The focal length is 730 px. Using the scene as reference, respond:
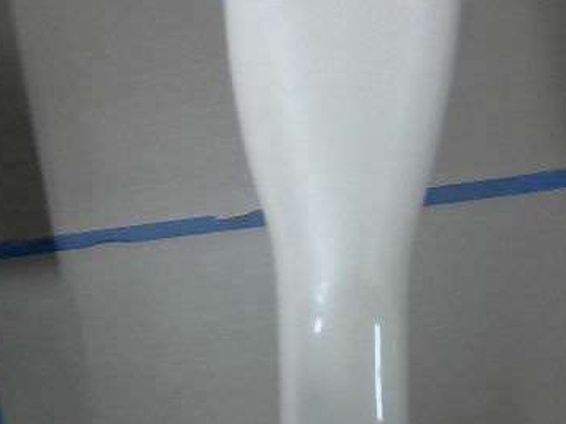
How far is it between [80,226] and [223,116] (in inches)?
4.43

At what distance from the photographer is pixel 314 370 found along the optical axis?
129 millimetres

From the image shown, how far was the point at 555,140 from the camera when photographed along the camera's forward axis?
1.245 feet

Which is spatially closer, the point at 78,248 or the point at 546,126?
the point at 546,126

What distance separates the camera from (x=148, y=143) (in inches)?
16.62

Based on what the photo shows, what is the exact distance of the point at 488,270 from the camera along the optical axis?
401 mm

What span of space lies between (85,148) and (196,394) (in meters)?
0.164

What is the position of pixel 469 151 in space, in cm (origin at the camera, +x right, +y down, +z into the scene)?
(9.9, -3.2, 38.9)

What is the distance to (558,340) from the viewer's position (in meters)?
0.401

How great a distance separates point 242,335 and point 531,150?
195mm

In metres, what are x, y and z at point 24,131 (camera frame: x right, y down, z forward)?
(-0.151, -0.047, 0.435)

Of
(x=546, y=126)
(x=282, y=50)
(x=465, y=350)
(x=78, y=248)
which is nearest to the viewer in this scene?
(x=282, y=50)

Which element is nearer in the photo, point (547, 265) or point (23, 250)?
point (547, 265)

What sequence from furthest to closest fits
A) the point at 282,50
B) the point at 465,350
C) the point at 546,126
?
the point at 465,350 → the point at 546,126 → the point at 282,50

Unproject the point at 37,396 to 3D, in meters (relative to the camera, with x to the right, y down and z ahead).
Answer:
(-0.161, 0.121, 0.477)

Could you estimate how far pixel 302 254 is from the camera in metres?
0.131

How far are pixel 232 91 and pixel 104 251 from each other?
4.97 inches

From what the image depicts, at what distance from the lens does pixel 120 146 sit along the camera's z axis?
425 mm

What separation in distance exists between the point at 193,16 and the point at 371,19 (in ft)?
0.954

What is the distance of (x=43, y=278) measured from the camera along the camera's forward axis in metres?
0.456

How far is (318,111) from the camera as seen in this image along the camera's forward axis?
12.8cm

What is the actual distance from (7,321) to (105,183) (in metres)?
0.119

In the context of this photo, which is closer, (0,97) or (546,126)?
(546,126)
